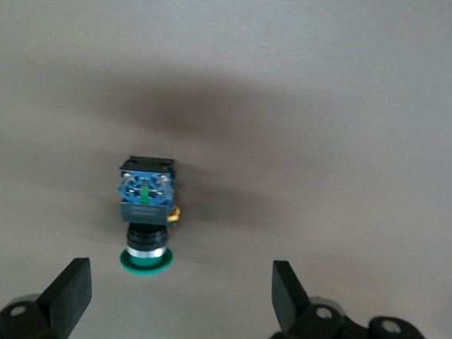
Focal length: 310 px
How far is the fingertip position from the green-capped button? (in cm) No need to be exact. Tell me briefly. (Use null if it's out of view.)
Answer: Approximately 6 cm.
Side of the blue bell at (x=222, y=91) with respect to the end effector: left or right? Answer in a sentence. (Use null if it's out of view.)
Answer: null
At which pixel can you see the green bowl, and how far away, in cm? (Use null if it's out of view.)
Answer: null
